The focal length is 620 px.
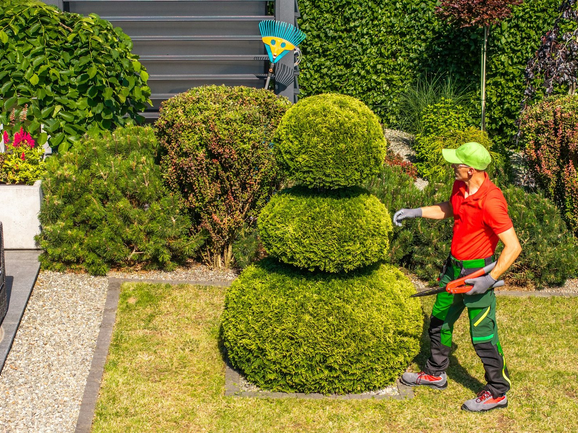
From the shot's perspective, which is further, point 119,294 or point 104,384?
point 119,294

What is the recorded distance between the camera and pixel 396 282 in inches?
189

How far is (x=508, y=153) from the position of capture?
363 inches

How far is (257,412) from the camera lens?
4467 millimetres

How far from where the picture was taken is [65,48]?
24.0 feet

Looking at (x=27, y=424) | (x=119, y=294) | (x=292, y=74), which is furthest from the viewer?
(x=292, y=74)

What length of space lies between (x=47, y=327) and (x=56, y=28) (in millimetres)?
3766

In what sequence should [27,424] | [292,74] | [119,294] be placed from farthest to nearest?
[292,74], [119,294], [27,424]

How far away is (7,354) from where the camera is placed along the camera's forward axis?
194 inches

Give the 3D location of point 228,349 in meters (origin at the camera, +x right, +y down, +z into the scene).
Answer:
(-0.47, 1.05, 4.85)

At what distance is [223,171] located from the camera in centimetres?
615

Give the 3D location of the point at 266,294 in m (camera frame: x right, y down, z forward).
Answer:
(-0.17, 0.58, 4.60)

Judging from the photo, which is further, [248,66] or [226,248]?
[248,66]

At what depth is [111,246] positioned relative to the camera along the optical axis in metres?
6.39

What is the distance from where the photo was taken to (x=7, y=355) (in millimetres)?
4945

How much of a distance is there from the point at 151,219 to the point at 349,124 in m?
2.90

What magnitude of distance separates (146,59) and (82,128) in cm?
211

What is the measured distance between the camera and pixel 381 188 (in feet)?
22.6

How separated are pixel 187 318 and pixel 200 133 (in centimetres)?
177

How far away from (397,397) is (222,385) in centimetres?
134

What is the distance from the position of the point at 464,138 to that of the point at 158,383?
5584mm

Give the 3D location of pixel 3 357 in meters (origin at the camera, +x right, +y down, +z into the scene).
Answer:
(-2.25, 1.11, 4.85)

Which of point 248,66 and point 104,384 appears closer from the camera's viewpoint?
point 104,384
